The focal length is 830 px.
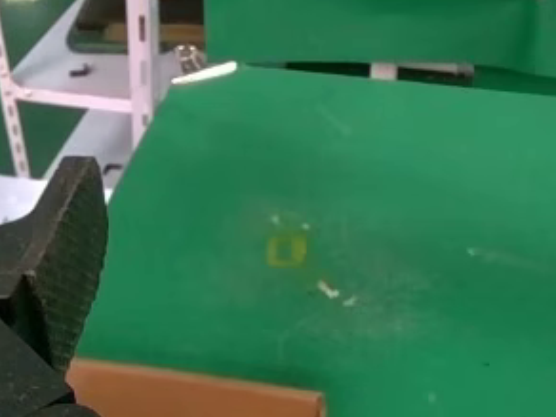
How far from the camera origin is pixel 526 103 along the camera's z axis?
82.3 cm

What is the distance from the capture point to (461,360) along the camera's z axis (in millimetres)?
574

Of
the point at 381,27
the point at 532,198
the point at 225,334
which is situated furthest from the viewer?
the point at 381,27

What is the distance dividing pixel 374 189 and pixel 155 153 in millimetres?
195

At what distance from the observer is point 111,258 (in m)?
0.637

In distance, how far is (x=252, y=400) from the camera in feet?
1.648

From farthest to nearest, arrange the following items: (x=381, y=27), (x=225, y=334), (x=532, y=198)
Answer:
(x=381, y=27)
(x=532, y=198)
(x=225, y=334)

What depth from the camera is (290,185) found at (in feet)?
2.320

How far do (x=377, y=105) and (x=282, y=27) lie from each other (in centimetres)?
51.6

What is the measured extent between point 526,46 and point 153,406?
0.920 metres

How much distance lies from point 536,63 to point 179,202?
761 mm

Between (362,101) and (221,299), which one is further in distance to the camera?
(362,101)

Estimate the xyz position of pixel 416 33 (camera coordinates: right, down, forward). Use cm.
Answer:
(21.4, -27.1, 125.1)

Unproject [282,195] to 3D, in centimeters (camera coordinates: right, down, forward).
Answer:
(0.5, -1.2, 69.8)

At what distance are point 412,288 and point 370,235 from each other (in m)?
0.062

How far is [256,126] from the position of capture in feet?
2.525

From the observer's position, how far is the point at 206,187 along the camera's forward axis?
70.1cm

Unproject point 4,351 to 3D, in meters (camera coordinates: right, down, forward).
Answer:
(-0.033, 0.017, 0.103)

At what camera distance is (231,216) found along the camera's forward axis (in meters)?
0.677

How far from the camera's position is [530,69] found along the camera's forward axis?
124.6cm

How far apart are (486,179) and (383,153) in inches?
3.70
